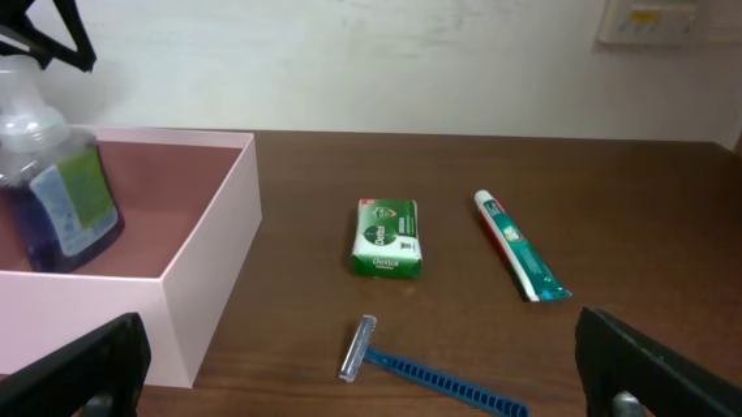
<question>Along the camera's left-right direction, which way would the green soap pack have to move to get closer to the toothpaste tube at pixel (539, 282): left or right?</question>
<answer>right</answer>
<question>If the camera image is displayed rotated a half-turn, which side, right or left, would the green soap pack be on relative to the toothpaste tube?</question>
<answer>right</answer>
